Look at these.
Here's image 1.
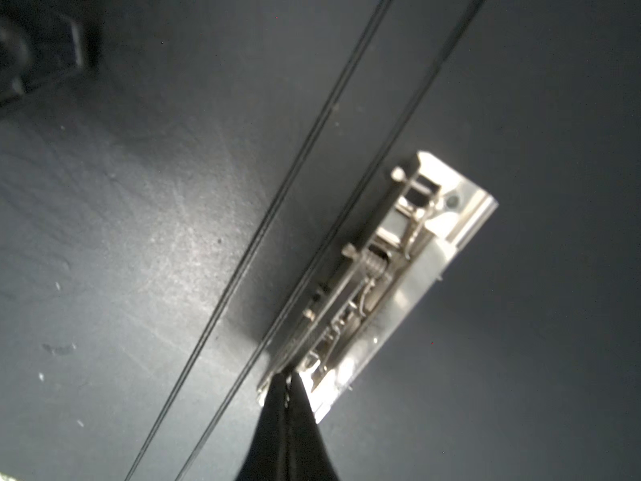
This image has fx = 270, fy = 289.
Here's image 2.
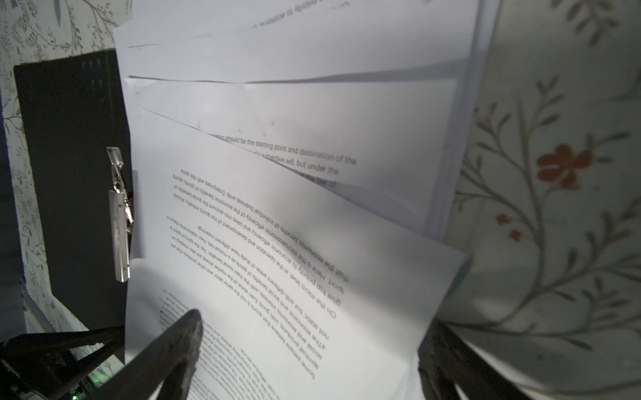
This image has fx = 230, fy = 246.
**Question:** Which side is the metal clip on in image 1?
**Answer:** Right

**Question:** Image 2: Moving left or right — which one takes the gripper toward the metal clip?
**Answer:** Left

